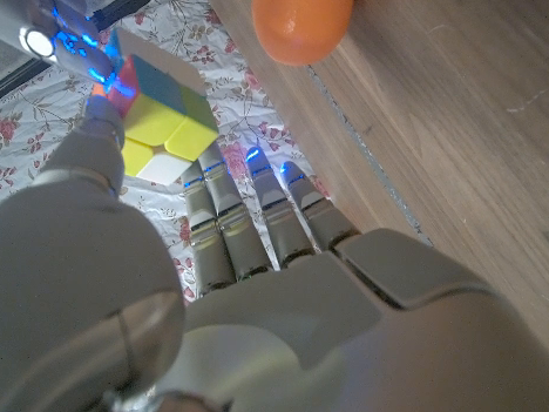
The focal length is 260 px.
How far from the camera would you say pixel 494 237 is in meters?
0.210

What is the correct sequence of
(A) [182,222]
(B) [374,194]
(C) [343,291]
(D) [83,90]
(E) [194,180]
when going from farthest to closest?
(D) [83,90] → (A) [182,222] → (B) [374,194] → (E) [194,180] → (C) [343,291]

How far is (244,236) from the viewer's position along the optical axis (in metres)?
0.120

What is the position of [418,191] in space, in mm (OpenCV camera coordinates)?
(135, -12, 266)

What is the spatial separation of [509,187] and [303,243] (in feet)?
0.486

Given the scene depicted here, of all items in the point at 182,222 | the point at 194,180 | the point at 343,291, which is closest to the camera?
the point at 343,291

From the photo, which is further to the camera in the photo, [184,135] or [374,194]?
[374,194]

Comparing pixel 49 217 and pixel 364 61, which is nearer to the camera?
pixel 49 217

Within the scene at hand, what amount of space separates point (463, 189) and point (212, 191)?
18.7 centimetres

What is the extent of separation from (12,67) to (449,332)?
1093mm

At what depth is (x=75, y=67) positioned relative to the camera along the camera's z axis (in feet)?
0.354

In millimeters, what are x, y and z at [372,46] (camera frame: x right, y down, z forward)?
(75, -115, 216)

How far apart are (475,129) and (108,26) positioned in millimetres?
883

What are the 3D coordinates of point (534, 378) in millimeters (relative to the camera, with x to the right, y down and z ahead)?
(44, 27, 49)

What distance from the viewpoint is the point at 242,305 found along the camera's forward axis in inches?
2.66

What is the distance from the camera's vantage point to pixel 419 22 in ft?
0.555

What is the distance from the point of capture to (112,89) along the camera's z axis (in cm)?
11.1

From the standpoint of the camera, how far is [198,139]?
5.26 inches

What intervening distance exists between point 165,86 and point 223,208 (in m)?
0.059

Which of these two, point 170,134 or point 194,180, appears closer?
point 170,134

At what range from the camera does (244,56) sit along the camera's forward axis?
0.604 m

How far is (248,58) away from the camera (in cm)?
58.2

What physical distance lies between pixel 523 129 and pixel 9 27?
23.7 centimetres
